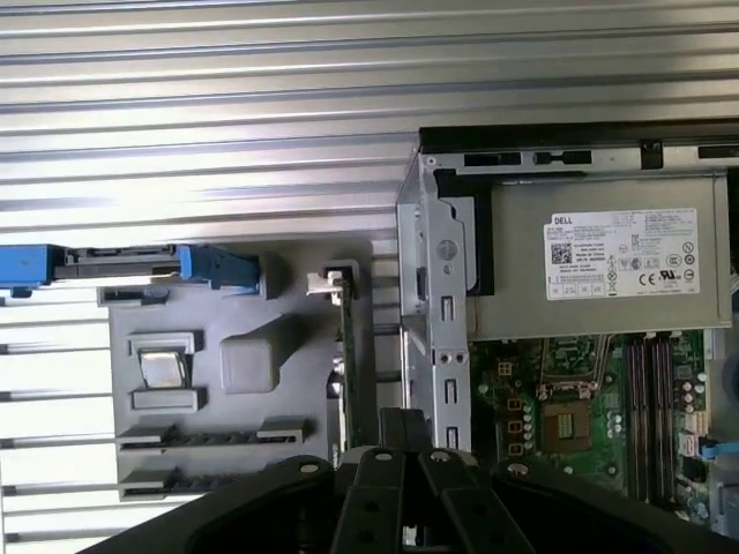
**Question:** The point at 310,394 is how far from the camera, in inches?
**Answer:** Around 14.6 inches.

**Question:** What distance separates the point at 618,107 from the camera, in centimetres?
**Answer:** Around 37.7 centimetres.

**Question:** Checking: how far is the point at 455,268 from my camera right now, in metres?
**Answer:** Around 0.208 metres.

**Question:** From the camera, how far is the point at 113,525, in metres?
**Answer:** Around 0.380 metres.

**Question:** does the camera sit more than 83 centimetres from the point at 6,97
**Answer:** No.

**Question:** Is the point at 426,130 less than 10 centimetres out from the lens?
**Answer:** No.

